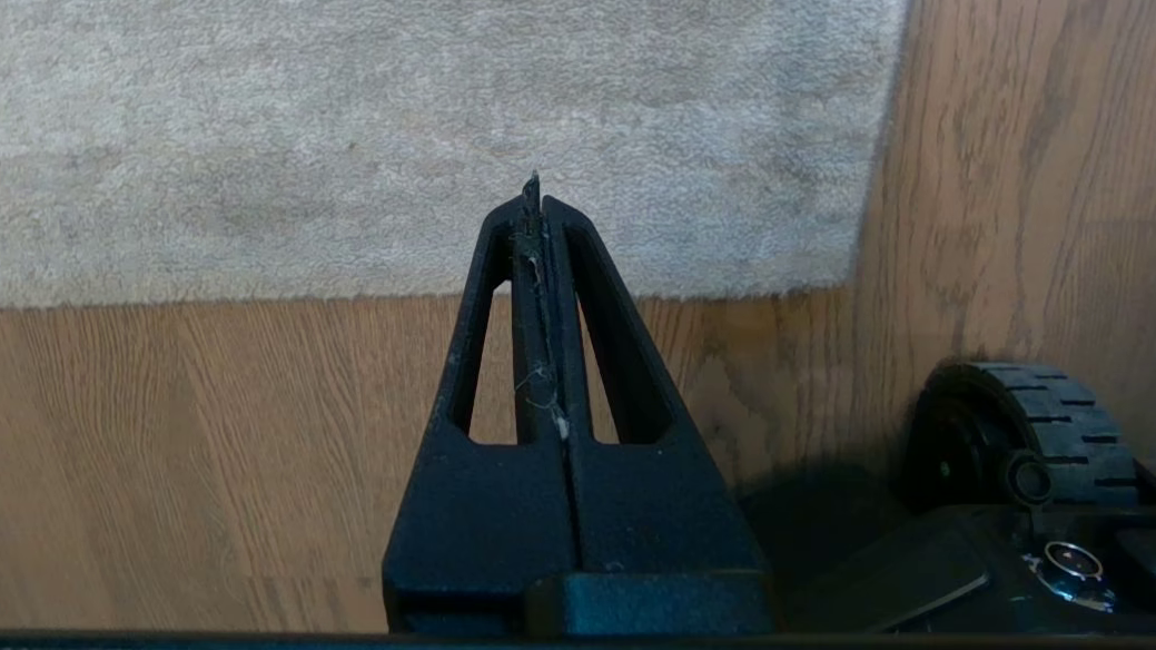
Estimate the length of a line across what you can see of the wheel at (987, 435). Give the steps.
Physical size ≈ 13.7 cm
Edges: (909, 437), (1119, 433)
Apparent size = √((1119 - 909)² + (437 - 433)²) = 210 px
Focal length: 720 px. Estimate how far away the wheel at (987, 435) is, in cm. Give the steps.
Distance from the camera = focal length × physical size / apparent size = 720 × 13.7 / 210 = 47.0 cm
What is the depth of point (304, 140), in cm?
47.0
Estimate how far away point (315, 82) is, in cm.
45.4
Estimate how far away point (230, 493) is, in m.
0.614
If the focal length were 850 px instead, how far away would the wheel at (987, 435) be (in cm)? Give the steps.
Distance from the camera = focal length × physical size / apparent size = 850 × 13.7 / 210 = 55.5 cm
